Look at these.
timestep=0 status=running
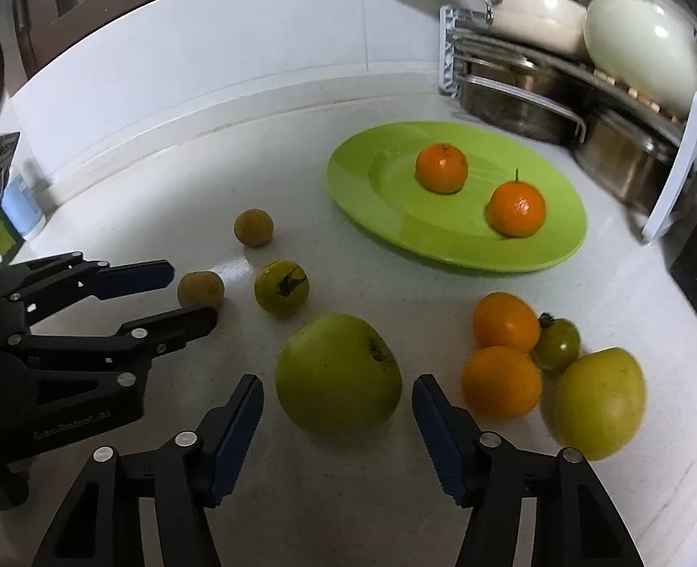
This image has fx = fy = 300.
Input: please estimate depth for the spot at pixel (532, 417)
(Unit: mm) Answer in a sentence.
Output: I'd say 118 millimeters.
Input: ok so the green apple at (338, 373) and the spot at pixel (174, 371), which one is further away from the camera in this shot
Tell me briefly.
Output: Farther: the spot at pixel (174, 371)
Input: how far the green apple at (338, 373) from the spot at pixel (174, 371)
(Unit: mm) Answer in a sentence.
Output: It comes to 109 millimeters.
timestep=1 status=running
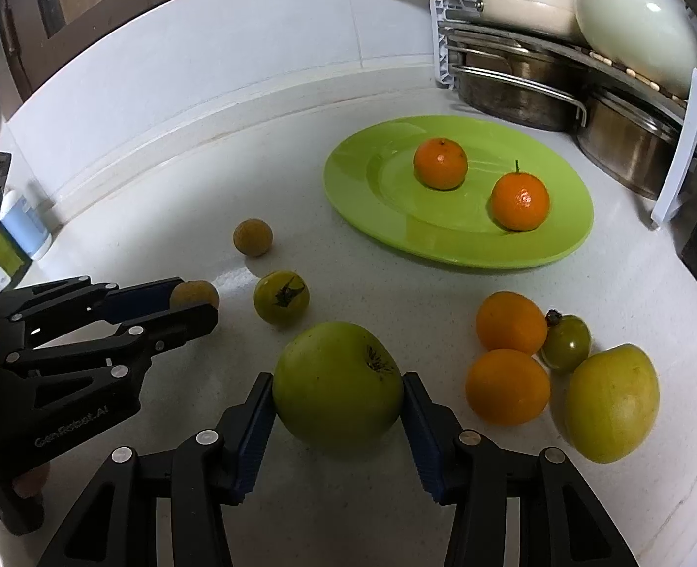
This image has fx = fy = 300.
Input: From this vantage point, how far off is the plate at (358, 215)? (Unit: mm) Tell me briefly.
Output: About 189 millimeters.
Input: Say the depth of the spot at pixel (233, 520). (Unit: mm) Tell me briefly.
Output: Close to 99 millimeters.
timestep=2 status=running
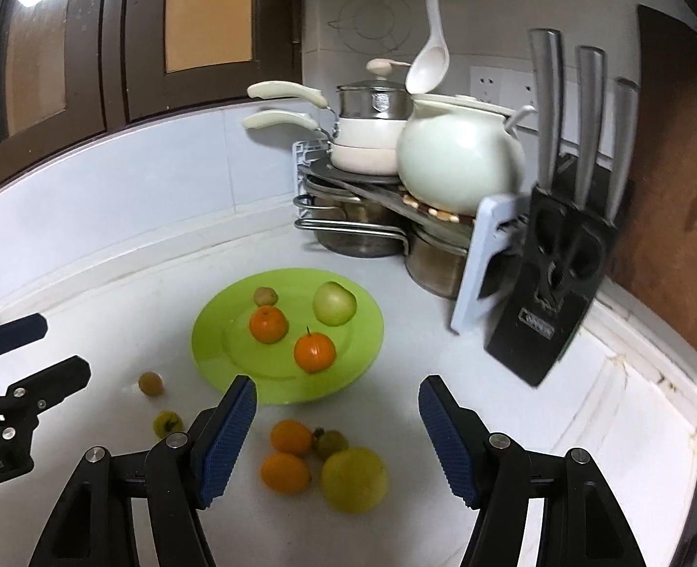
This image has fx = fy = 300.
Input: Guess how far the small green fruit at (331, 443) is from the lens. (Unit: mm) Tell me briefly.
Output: About 214 millimeters.
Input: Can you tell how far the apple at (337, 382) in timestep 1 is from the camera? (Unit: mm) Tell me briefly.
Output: Looks like 89 millimeters.
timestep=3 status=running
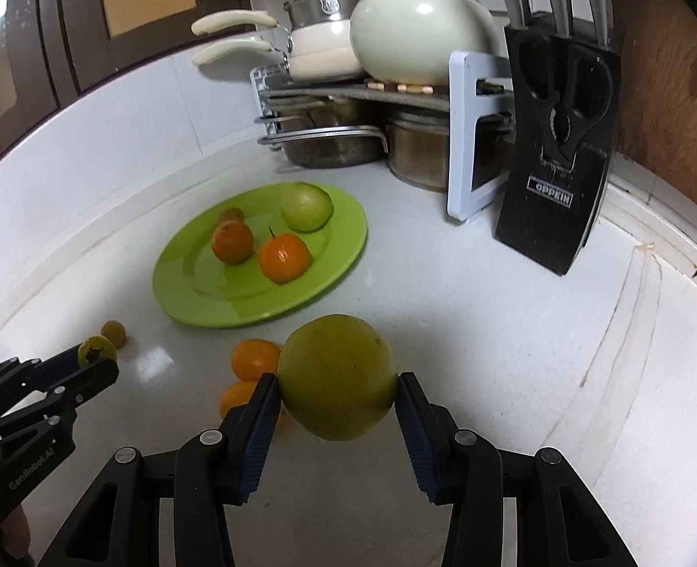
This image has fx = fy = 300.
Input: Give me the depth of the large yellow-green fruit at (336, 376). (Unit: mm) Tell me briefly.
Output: 101 millimeters.
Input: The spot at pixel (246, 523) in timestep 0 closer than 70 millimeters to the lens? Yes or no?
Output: no
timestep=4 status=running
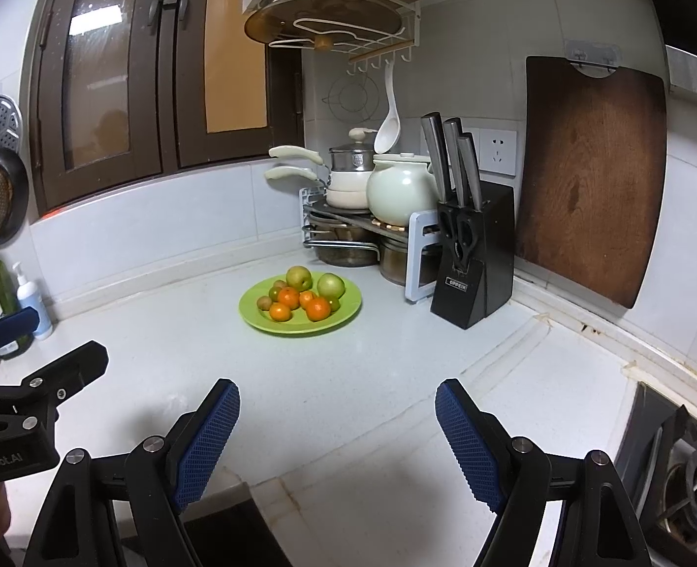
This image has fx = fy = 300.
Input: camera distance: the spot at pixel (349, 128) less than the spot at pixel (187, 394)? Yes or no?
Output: no
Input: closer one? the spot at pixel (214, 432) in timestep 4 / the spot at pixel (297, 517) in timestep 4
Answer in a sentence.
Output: That's the spot at pixel (214, 432) in timestep 4.
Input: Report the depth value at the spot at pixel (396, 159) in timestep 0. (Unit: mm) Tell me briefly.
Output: 264 millimeters, roughly.
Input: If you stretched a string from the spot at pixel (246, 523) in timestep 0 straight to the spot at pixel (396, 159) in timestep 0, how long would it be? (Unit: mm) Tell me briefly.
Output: Roughly 291 millimeters in a straight line.
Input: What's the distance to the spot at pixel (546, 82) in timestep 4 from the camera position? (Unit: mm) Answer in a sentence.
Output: I'd say 350 millimeters.
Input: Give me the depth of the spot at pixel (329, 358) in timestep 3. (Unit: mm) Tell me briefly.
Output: Around 104 millimeters.
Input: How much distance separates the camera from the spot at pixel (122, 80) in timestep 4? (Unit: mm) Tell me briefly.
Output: About 458 millimeters from the camera.
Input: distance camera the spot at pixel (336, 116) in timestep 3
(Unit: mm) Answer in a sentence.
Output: It's 361 millimeters away.
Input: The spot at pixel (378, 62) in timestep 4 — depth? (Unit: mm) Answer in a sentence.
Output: Its depth is about 571 millimeters.
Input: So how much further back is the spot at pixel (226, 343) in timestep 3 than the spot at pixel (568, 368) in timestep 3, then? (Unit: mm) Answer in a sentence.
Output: That's about 51 millimeters.
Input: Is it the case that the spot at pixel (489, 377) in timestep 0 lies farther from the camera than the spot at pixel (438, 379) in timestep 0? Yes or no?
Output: no
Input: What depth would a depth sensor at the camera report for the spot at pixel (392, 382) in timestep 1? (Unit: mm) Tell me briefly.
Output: About 97 millimeters.
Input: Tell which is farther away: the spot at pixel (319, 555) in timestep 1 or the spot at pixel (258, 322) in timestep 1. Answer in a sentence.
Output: The spot at pixel (258, 322) in timestep 1 is farther.
